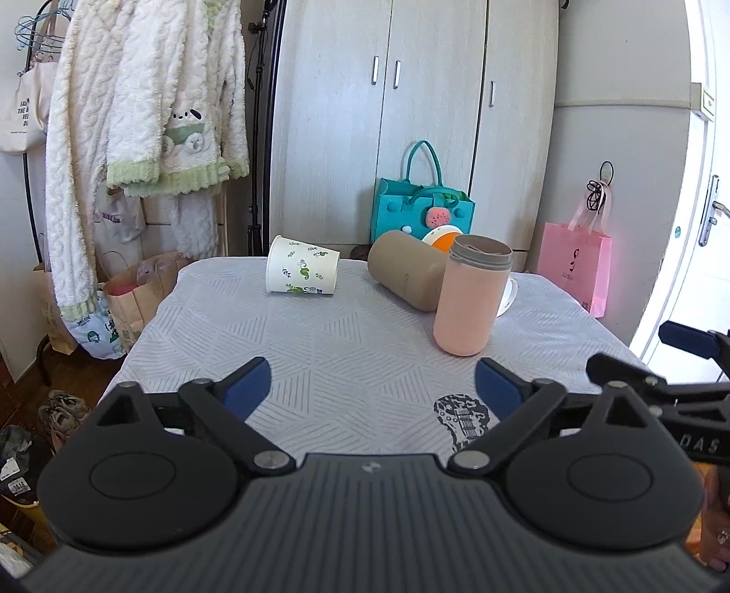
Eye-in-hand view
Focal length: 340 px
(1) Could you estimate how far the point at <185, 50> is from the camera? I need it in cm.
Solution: around 53.5 cm
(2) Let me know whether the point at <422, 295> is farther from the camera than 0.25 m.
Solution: yep
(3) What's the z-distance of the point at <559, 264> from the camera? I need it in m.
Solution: around 1.026 m
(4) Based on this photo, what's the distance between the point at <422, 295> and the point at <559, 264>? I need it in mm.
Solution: around 873 mm
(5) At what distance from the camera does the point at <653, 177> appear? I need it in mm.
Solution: around 671 mm
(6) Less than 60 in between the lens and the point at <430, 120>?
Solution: yep
